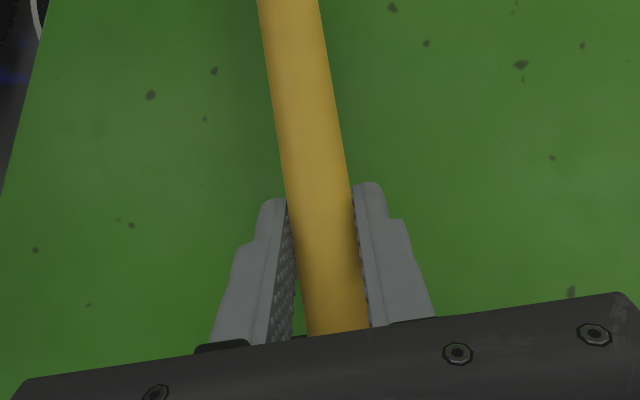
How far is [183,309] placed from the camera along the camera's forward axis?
0.768 ft

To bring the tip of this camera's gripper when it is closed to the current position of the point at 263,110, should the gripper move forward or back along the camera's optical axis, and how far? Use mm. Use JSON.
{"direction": "forward", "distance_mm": 70}

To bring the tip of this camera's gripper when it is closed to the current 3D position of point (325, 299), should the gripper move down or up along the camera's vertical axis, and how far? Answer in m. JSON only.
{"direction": "down", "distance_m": 0.028}

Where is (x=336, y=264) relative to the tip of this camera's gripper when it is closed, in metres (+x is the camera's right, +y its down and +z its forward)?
(0.004, 0.016, -0.021)

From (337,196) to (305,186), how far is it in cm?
1.1

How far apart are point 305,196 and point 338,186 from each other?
0.039 feet

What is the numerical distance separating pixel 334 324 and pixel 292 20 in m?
0.107

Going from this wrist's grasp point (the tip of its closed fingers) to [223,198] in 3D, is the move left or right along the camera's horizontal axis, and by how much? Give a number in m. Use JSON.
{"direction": "left", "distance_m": 0.054}

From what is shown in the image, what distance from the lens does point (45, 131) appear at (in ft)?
0.814

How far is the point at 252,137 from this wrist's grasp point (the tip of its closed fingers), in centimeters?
8.9

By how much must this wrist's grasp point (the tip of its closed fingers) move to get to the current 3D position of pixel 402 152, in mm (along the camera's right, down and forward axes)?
(41, -30, 61)

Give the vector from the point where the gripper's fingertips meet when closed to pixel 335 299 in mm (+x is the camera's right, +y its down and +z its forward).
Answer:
(3, 28, -23)

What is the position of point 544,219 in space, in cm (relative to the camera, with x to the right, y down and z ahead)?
(11.2, 1.0, 21.6)

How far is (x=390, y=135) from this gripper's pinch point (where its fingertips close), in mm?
81

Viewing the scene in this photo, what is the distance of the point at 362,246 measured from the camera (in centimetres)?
12.3

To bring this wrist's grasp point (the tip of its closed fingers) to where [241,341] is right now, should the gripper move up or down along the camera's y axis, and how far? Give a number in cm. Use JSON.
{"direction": "down", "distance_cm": 2.6}

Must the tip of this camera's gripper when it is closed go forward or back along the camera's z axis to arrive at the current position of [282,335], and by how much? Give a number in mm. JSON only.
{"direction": "back", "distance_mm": 50}

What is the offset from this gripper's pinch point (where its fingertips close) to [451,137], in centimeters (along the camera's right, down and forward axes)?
(6.6, -3.7, 5.8)

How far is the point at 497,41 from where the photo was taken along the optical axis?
0.731 feet

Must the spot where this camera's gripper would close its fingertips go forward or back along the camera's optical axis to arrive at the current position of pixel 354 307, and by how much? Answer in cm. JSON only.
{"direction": "back", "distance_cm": 2.3}
